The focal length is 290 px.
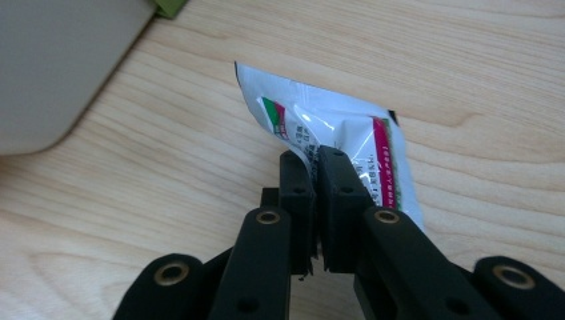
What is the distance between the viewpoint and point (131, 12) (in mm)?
139

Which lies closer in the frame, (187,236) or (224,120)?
(187,236)

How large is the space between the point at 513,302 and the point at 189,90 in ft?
0.453

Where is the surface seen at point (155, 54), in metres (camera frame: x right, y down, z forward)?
(-0.066, -0.056, 0.151)

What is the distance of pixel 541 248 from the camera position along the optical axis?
0.114m

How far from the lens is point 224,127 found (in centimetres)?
13.3

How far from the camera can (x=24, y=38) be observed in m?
0.097

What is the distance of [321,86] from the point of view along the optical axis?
0.477 ft

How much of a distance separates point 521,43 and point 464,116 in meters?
0.070

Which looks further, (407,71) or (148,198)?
(407,71)

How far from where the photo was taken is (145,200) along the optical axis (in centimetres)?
11.6

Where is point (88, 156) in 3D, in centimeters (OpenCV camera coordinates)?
(-8.3, -0.2, 12.4)

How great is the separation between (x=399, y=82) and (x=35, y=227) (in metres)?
0.173

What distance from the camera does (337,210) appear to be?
0.248 feet

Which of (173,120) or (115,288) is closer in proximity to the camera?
(115,288)

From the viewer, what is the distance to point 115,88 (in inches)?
5.50

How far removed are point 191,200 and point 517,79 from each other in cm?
17.6
